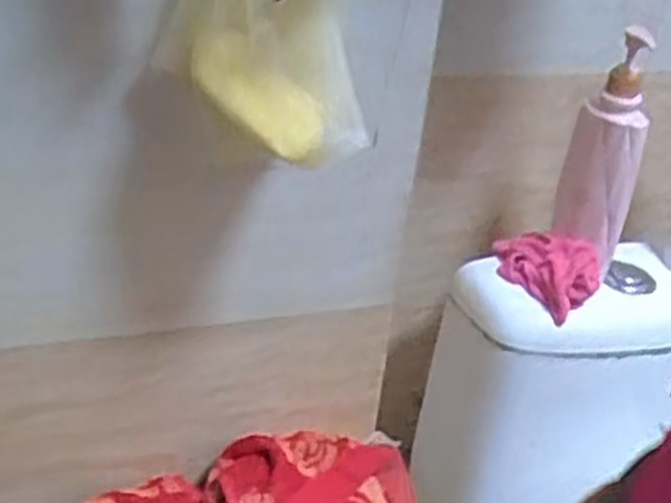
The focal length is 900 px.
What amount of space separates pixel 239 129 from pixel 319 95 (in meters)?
0.043

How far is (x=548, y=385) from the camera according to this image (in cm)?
92.8

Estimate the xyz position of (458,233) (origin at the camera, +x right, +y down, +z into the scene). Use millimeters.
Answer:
(144, -21, 1049)

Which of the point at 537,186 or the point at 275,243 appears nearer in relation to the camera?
the point at 275,243

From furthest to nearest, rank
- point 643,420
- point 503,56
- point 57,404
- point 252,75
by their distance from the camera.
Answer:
point 643,420 > point 503,56 > point 57,404 > point 252,75

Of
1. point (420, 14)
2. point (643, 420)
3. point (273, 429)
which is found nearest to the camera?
point (420, 14)

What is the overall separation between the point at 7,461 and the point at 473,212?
2.050 feet

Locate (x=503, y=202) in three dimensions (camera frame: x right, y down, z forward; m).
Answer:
(0.197, -0.057, 1.052)

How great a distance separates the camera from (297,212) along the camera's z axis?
19.60 inches

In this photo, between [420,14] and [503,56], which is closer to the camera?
[420,14]

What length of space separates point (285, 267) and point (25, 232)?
0.480ft

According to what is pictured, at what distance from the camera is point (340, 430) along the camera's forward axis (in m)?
0.628

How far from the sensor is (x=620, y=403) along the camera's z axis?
0.972 meters

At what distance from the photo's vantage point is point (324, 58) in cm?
42.2

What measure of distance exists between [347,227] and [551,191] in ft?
1.934

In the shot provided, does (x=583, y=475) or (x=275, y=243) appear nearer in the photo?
(x=275, y=243)

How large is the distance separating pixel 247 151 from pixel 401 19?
10.7 centimetres

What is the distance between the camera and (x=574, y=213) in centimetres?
91.7

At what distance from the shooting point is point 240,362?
1.880 ft

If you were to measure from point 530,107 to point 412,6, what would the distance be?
613mm

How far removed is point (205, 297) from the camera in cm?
53.0

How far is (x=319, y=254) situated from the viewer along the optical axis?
1.763 ft

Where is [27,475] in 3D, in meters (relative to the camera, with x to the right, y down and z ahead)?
(-0.192, 0.140, 0.568)
